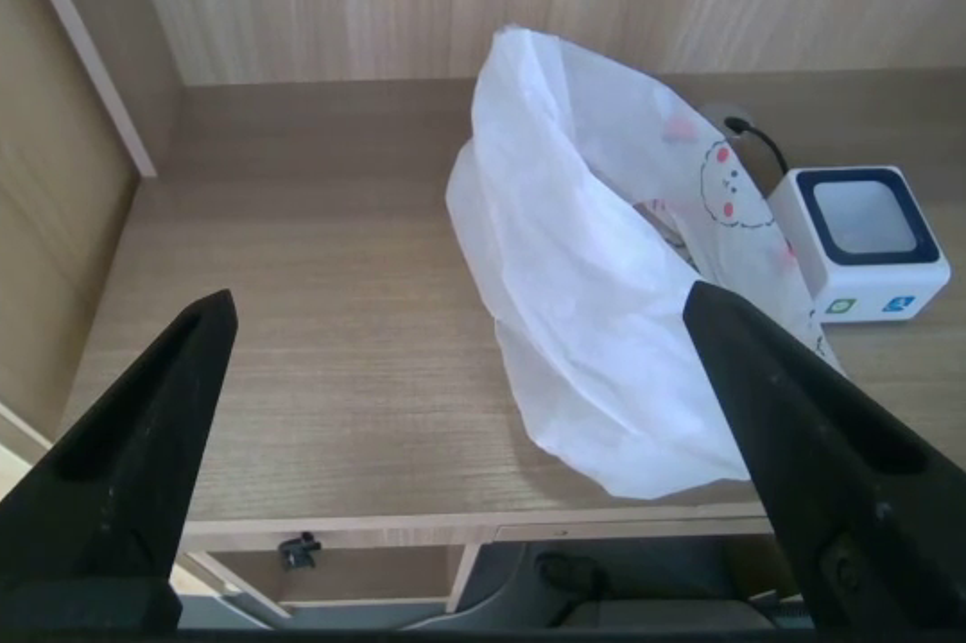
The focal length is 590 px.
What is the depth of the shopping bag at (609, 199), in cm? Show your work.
Real size ~ 31.0 cm
Endpoints: (549, 35), (714, 481)
Apparent size = sqrt((714 - 549)**2 + (481 - 35)**2) = 476 px
Depth = focal length * real size / apparent size = 590 * 31.0 / 476 = 38.4 cm
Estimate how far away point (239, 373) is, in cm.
44.0
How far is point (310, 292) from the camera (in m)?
0.481
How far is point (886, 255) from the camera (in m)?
0.437
